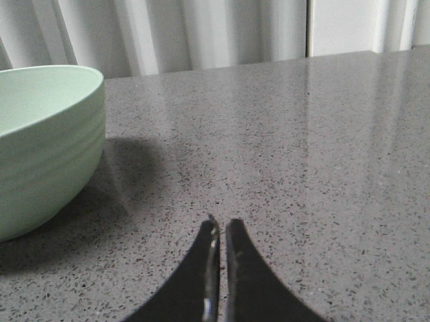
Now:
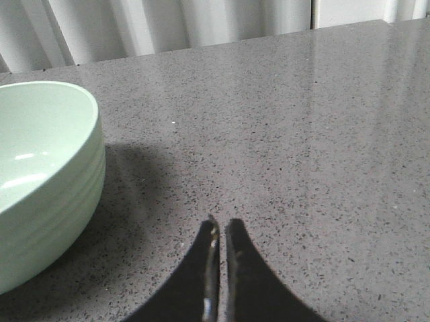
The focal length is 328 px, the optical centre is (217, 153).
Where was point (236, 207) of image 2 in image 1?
[227, 184]
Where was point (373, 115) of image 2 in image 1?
[361, 117]
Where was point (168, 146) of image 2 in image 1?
[166, 139]
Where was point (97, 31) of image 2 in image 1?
[107, 52]
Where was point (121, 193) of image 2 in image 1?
[118, 174]
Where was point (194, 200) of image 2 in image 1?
[187, 179]
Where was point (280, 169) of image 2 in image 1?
[271, 156]
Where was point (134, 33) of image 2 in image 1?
[140, 55]
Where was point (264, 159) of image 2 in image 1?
[256, 149]
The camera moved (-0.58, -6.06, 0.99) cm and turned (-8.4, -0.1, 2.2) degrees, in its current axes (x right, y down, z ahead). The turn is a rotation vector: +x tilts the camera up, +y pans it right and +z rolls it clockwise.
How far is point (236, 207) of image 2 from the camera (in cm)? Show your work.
In image 1: (227, 184)
Lens distortion: small
With the camera's turn undone = (227, 184) rotated by (8.4, 0.1, -2.2) degrees = (228, 135)
Parallax in y = 135 - 207 = -72 px
Pixels from centre = 135 - 153 = -18 px
Depth = (focal length * move down - pixels from centre * move ahead) / parallax = (328 * (-6.06) - (-18) * 0.99) / (-72) = (-1987.68 - (-17.82)) / (-72) = -1969.86 / (-72) = 27.4 cm
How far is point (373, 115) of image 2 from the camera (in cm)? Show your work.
In image 1: (361, 117)
Lens distortion: small
With the camera's turn undone = (361, 117) rotated by (8.4, 0.1, -2.2) degrees = (363, 61)
Parallax in y = 61 - 115 = -54 px
Pixels from centre = 61 - 153 = -92 px
Depth = (focal length * move down - pixels from centre * move ahead) / parallax = (328 * (-6.06) - (-92) * 0.99) / (-54) = (-1987.68 - (-91.08)) / (-54) = -1896.6 / (-54) = 35.1 cm
